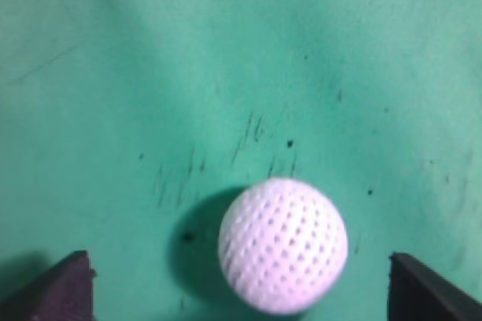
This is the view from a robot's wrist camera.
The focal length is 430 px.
the ball real width (millimeters): 43
